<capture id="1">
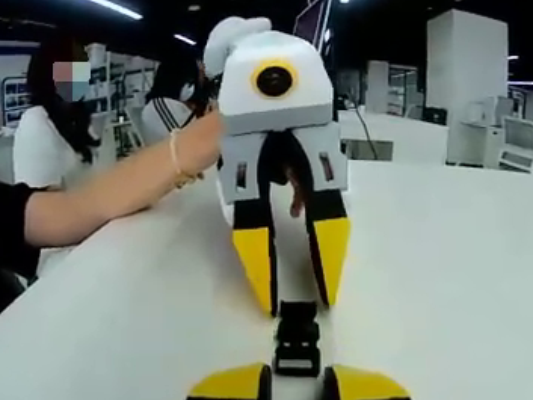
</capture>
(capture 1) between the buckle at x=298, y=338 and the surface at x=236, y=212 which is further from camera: The surface at x=236, y=212.
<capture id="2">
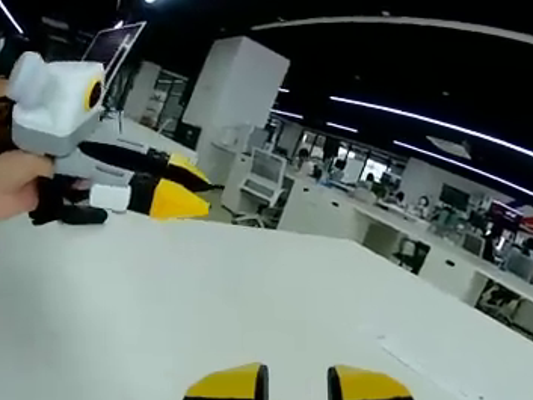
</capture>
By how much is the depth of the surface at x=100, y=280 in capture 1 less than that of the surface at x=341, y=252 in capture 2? 30.4 inches.
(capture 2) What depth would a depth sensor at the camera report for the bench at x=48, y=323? 9.9 inches.
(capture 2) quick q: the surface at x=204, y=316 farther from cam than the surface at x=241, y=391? Yes.
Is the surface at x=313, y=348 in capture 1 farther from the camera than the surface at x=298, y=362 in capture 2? No.
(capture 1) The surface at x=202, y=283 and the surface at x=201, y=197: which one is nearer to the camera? The surface at x=202, y=283.
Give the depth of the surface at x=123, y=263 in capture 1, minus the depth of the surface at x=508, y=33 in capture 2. -67.7 inches.
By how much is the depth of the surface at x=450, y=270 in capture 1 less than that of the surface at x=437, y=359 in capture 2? 9.2 inches.
